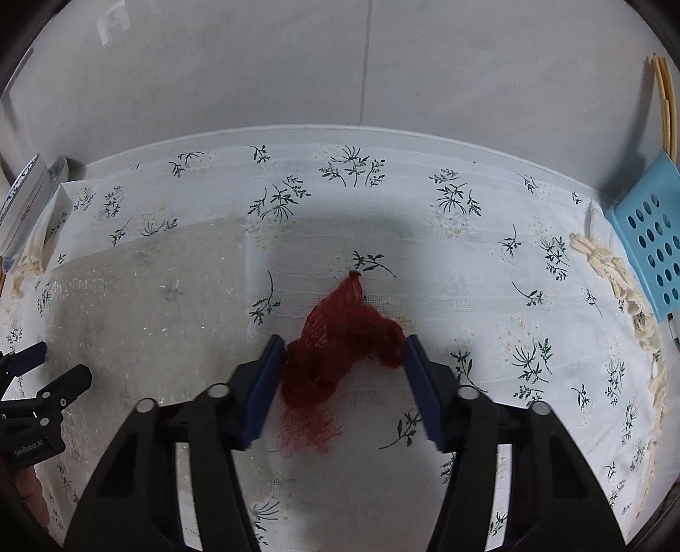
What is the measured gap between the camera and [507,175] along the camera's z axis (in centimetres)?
19.3

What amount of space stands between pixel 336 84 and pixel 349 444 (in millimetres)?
246

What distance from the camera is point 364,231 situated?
0.162m

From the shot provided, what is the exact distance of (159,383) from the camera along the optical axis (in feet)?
0.386

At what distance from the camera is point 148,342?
0.418 feet

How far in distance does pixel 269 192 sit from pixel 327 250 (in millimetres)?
63

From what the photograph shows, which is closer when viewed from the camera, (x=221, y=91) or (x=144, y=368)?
(x=144, y=368)

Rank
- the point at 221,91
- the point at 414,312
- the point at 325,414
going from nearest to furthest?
the point at 325,414, the point at 414,312, the point at 221,91

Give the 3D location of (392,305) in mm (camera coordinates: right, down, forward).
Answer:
(26, 16, 144)

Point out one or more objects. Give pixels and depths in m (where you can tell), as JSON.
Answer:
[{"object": "light blue perforated basket", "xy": [650, 237]}, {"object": "crumpled red mesh net bag", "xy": [340, 339]}, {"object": "grey wall", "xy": [340, 63], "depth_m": 0.152}]

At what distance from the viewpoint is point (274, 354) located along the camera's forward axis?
0.101 meters

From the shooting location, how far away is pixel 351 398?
12.3 centimetres

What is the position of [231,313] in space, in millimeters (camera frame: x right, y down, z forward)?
(-65, 20, 137)

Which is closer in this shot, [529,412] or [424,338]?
[529,412]

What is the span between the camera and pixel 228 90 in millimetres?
167

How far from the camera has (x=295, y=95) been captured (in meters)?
0.178

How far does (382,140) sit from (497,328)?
0.166 m

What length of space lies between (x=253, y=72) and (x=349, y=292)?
191 millimetres
